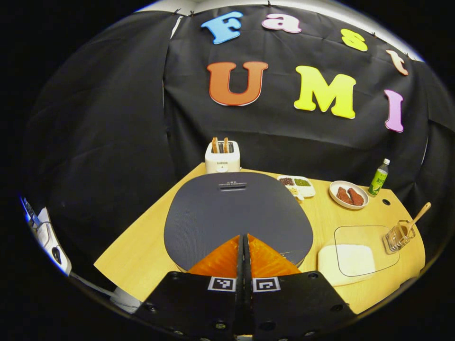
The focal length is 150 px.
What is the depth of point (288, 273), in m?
0.08
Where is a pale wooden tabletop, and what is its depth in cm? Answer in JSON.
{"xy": [145, 246], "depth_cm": 28.5}
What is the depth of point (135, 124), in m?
0.57
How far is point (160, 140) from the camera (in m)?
0.75
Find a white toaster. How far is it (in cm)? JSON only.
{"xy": [222, 158], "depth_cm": 48.2}
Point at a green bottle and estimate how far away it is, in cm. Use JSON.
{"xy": [378, 177], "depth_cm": 50.2}
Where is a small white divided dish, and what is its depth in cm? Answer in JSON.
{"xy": [296, 186], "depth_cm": 61.1}
